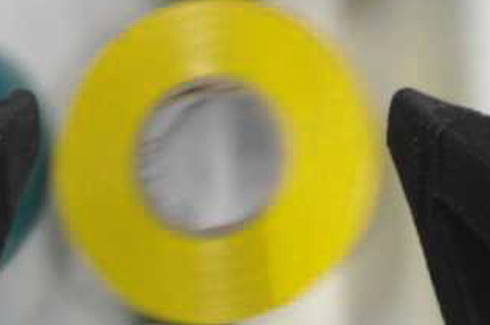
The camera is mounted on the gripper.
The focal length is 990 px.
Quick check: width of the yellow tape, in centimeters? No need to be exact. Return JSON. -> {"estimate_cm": 7}
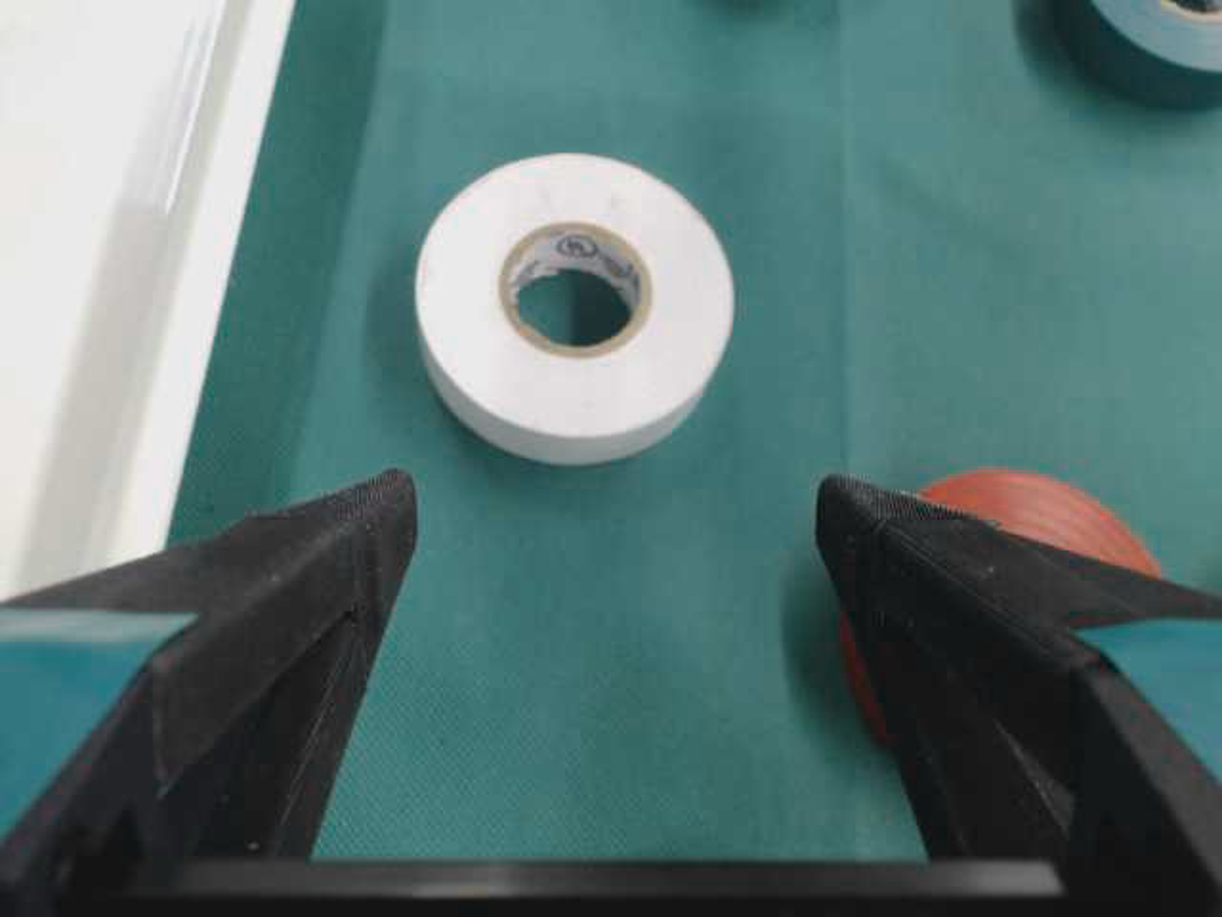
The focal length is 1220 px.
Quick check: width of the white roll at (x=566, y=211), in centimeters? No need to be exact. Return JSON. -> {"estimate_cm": 7}
